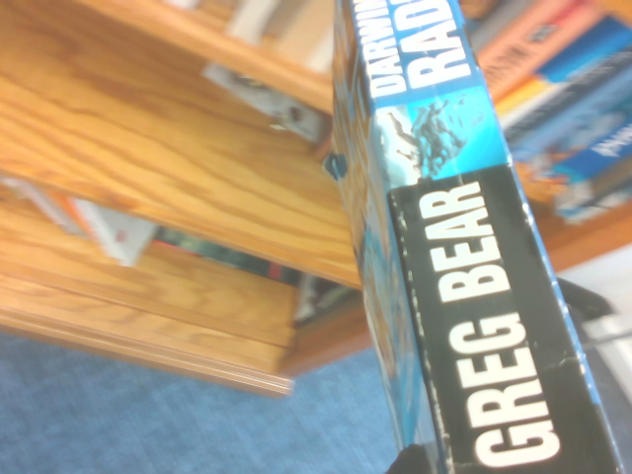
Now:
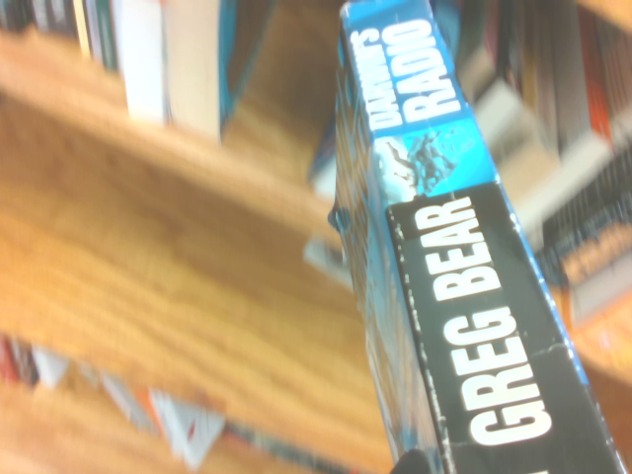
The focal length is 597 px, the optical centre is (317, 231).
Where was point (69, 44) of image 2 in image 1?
out of view
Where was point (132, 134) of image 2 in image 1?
out of view
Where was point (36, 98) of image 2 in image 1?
out of view
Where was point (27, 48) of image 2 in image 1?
out of view
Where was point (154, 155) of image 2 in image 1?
out of view
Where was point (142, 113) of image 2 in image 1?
out of view
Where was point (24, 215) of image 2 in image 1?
out of view
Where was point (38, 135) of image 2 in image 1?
out of view
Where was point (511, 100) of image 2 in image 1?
out of view
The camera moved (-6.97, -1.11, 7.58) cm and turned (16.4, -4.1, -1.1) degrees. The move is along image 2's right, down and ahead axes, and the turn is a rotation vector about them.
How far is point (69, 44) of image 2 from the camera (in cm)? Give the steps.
In image 1: out of view, so can't triangulate
Depth ≈ 39.3 cm
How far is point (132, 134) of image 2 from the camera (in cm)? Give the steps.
In image 1: out of view, so can't triangulate
Depth ≈ 38.8 cm
